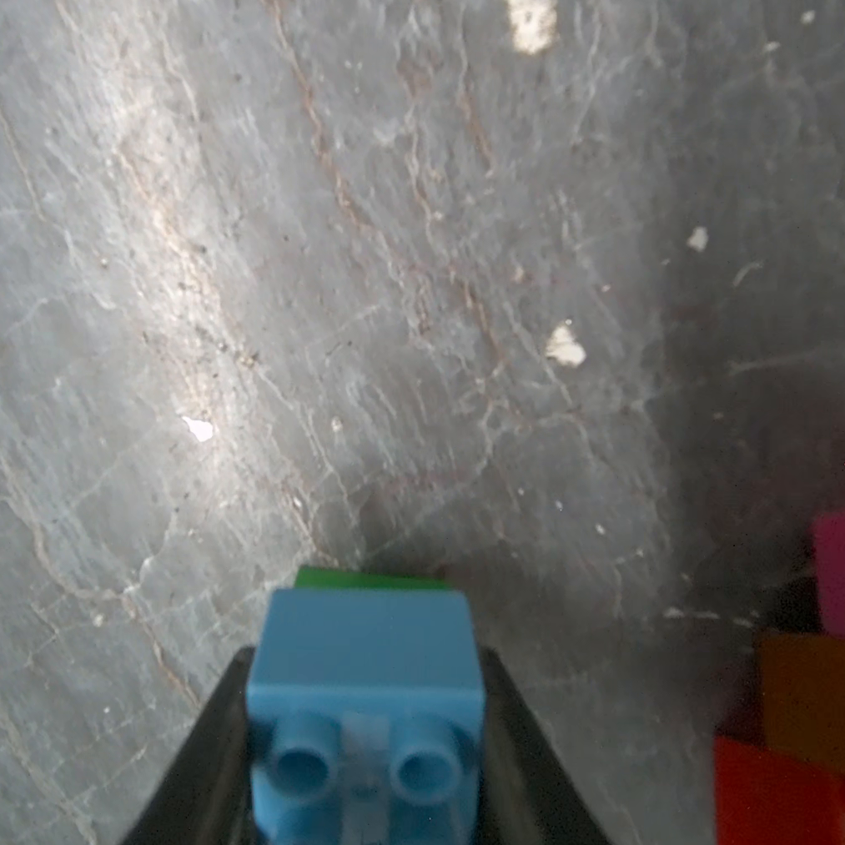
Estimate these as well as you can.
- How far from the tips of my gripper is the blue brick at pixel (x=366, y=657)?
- 1.9 centimetres
